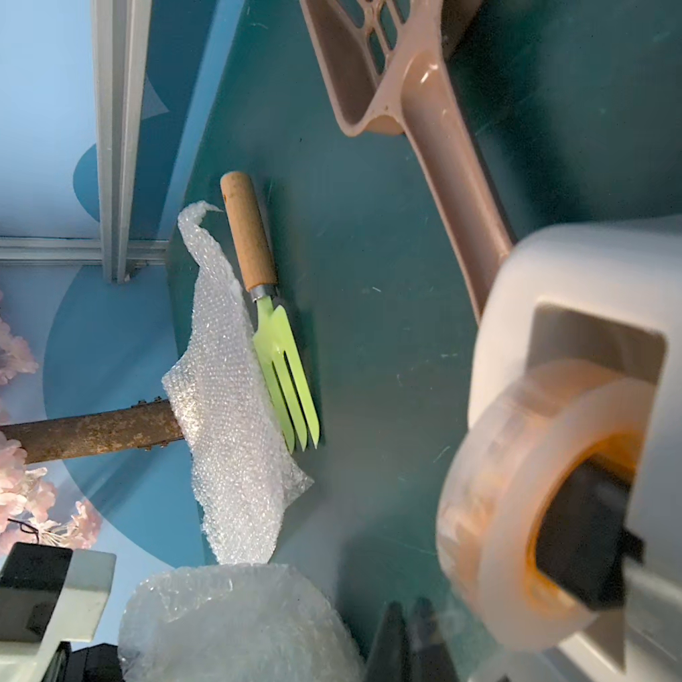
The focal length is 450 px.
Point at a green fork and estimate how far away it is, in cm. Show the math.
Pixel: (274, 339)
Endpoints: (227, 173), (304, 448)
Apparent span = √((304 − 227)² + (448 − 173)²) = 286 px
True span ≈ 18.6 cm
Distance = focal length × true span / apparent span = 450 × 18.6 / 286 = 29.3 cm
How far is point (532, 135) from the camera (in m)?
0.130
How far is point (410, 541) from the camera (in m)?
0.209
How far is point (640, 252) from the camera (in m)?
0.066
